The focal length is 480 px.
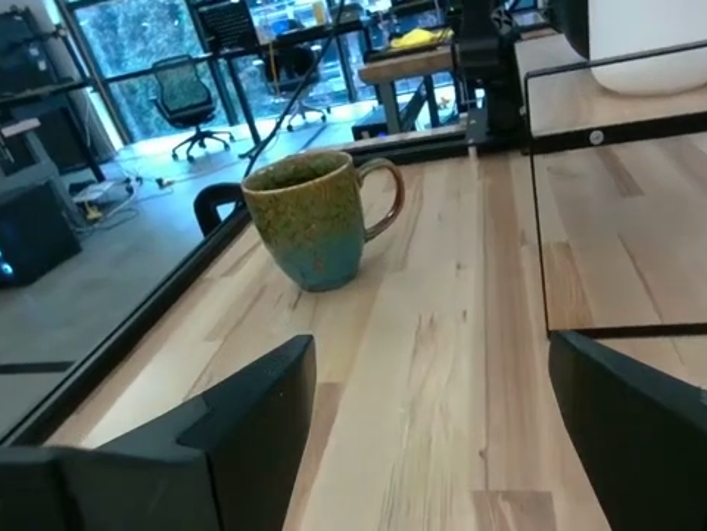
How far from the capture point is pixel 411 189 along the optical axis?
65.7 centimetres

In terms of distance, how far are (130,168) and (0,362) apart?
9.676 ft

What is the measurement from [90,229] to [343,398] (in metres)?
4.077

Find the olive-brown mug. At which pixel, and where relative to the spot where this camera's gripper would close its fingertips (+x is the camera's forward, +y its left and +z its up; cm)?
(315,219), offset (30.7, 4.9, 6.0)

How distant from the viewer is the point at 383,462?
0.921 ft

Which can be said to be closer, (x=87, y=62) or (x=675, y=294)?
(x=675, y=294)

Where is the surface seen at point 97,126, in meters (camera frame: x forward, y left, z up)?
(4.902, 2.527, 1.383)

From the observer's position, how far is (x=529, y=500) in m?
0.237

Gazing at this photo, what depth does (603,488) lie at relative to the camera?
8.2cm

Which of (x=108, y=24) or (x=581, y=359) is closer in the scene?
(x=581, y=359)

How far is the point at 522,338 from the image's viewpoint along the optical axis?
346 millimetres

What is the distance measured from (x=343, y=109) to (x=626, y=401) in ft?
15.867

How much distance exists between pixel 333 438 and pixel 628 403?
25.6 cm

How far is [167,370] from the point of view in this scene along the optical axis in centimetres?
41.6

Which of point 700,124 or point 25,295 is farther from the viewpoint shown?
point 25,295

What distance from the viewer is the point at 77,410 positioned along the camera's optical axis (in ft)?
1.309

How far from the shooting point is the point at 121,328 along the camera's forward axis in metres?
0.472

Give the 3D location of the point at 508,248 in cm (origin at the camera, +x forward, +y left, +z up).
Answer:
(46.1, -15.4, 1.7)
